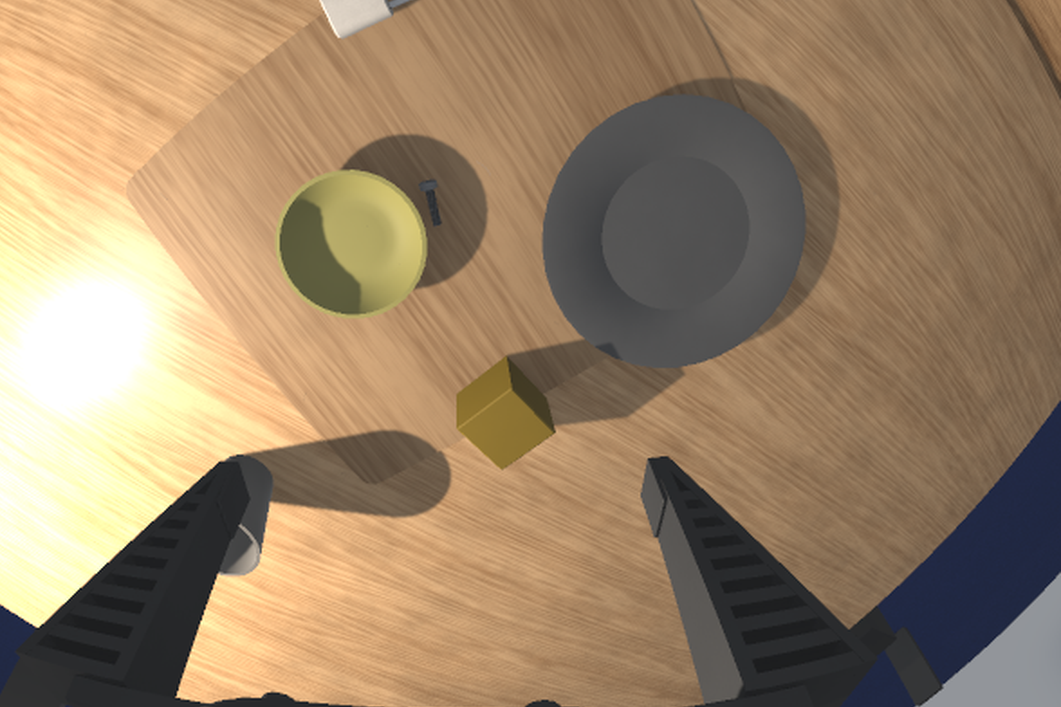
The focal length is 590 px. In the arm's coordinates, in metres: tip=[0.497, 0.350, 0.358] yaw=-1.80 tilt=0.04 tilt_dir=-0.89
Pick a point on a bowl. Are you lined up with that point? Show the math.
Bowl: at (350, 244)
Where the gripper would land: (451, 221)
Gap right in the image ~ -0.066 m
Gap up in the image ~ -0.011 m
Image right, in the arm's axes = (cos(yaw), sin(yaw)) = (cos(-1.80), sin(-1.80)) = (-0.227, -0.974)
Image up, in the arm's axes = (-sin(yaw), cos(yaw)) = (0.974, -0.227)
Move = gap right * image right + gap up * image up = -0.066 * (-0.227, -0.974) + (-0.011) * (0.974, -0.227) = (0.004, 0.067) m
Goal = tip + move = (0.497, 0.350) + (0.004, 0.067) = (0.501, 0.417) m
Length of the move = sqrt(0.004**2 + 0.067**2) = 0.067 m
Lined up (within 0.02 m)? 0.067 >= 0.02, so no
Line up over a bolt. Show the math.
Bolt: at (432, 199)
Where the gripper would land: (451, 221)
Gap right in the image ~ -0.012 m
Gap up in the image ~ 0.017 m
Image right, in the arm's axes = (cos(yaw), sin(yaw)) = (cos(-1.80), sin(-1.80)) = (-0.227, -0.974)
Image up, in the arm's axes = (-sin(yaw), cos(yaw)) = (0.974, -0.227)
Move = gap right * image right + gap up * image up = -0.012 * (-0.227, -0.974) + 0.017 * (0.974, -0.227) = (0.019, 0.008) m
Goal = tip + move = (0.497, 0.350) + (0.019, 0.008) = (0.516, 0.358) m
Length of the move = sqrt(0.019**2 + 0.008**2) = 0.021 m
Lined up already (within 0.02 m)? 0.021 >= 0.02, so no
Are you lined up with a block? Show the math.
Block: at (504, 413)
Where the gripper would land: (451, 221)
Gap right in the image ~ 0.031 m
Gap up in the image ~ -0.116 m
Image right, in the arm's axes = (cos(yaw), sin(yaw)) = (cos(-1.80), sin(-1.80)) = (-0.227, -0.974)
Image up, in the arm's axes = (-sin(yaw), cos(yaw)) = (0.974, -0.227)
Move = gap right * image right + gap up * image up = 0.031 * (-0.227, -0.974) + (-0.116) * (0.974, -0.227) = (-0.120, -0.004) m
Goal = tip + move = (0.497, 0.350) + (-0.120, -0.004) = (0.377, 0.346) m
Length of the move = sqrt((-0.120)**2 + (-0.004)**2) = 0.120 m
Lined up (within 0.02 m)? 0.120 >= 0.02, so no
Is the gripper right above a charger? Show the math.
Charger: at (359, 2)
Where the gripper would land: (451, 221)
Gap right in the image ~ -0.050 m
Gap up in the image ~ 0.140 m
Image right, in the arm's axes = (cos(yaw), sin(yaw)) = (cos(-1.80), sin(-1.80)) = (-0.227, -0.974)
Image up, in the arm's axes = (-sin(yaw), cos(yaw)) = (0.974, -0.227)
Move = gap right * image right + gap up * image up = -0.050 * (-0.227, -0.974) + 0.140 * (0.974, -0.227) = (0.148, 0.017) m
Goal = tip + move = (0.497, 0.350) + (0.148, 0.017) = (0.645, 0.367) m
Length of the move = sqrt(0.148**2 + 0.017**2) = 0.149 m
Lined up (within 0.02 m)? 0.149 >= 0.02, so no
